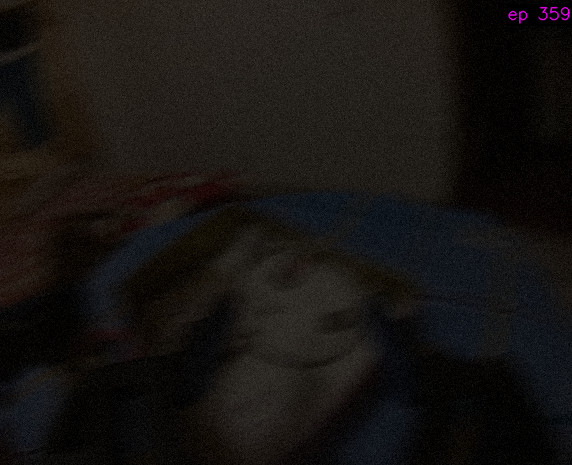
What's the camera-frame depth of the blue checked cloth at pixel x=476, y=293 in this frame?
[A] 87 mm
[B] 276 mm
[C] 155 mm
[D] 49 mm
[C]
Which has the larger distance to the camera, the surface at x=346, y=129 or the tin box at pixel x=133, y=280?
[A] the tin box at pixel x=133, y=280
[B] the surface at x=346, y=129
[B]
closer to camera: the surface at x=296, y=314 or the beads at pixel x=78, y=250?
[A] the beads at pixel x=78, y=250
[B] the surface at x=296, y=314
[B]
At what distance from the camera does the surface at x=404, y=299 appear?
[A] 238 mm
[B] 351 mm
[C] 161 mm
[C]
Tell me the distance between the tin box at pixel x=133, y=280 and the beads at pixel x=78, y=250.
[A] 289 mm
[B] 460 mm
[A]
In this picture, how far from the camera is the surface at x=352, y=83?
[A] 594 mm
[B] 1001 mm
[B]
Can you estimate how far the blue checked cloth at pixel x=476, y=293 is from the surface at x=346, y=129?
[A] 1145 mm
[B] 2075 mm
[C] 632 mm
[A]
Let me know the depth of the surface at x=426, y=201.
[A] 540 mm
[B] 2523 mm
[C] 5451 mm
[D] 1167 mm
[D]
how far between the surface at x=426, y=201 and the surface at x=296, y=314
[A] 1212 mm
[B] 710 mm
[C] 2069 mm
[A]
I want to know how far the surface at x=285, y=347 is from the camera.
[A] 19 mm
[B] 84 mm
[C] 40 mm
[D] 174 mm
[D]
